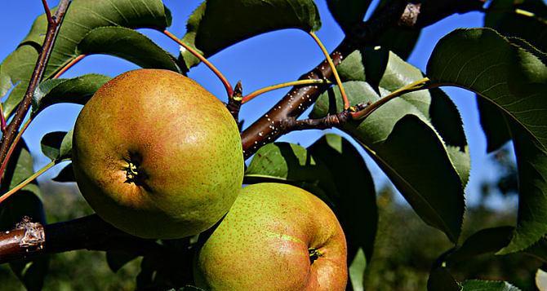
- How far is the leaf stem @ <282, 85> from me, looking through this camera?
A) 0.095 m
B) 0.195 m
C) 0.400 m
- C)
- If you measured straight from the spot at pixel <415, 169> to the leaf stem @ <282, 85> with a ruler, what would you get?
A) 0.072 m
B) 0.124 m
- A)
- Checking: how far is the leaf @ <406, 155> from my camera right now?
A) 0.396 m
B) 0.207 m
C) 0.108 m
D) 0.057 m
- A)
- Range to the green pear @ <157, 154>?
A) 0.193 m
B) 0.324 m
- B)
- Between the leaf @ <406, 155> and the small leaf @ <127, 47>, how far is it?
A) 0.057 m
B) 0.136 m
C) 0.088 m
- B)
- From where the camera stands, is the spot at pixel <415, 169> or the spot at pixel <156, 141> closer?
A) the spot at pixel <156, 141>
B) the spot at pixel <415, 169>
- A)
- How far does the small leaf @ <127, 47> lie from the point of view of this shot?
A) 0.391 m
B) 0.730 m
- A)
